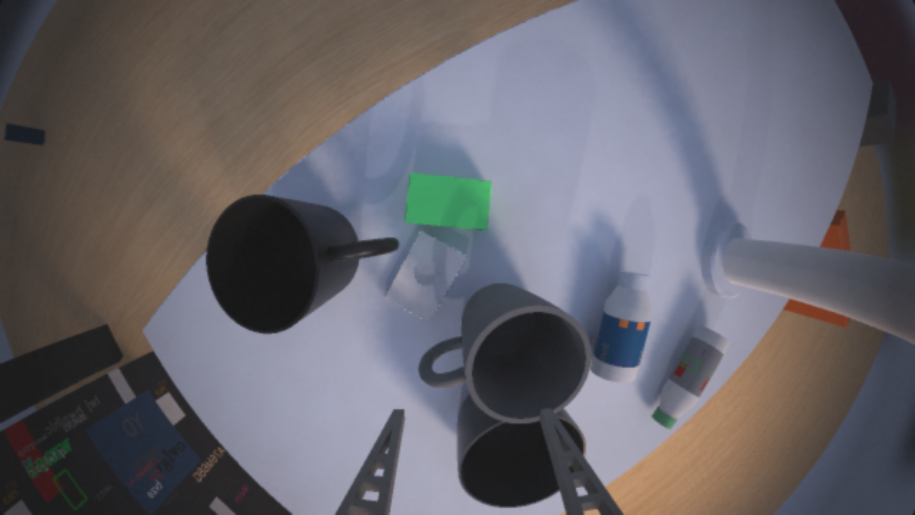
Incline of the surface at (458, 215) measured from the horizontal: 0°
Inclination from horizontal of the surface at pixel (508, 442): 0°
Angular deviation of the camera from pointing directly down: 6°
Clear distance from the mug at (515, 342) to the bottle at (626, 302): 5.6 cm
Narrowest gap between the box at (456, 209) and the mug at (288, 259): 1.7 cm
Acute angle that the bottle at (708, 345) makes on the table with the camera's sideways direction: 60°
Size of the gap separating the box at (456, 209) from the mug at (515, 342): 4.6 cm
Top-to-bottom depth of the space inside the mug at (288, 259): 9.9 cm
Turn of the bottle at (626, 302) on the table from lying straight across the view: 82°
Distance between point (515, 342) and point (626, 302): 10.5 cm
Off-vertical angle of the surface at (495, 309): 1°
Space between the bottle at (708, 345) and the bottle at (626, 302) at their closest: 6.6 cm
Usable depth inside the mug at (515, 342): 9.8 cm
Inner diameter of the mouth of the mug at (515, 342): 7.1 cm
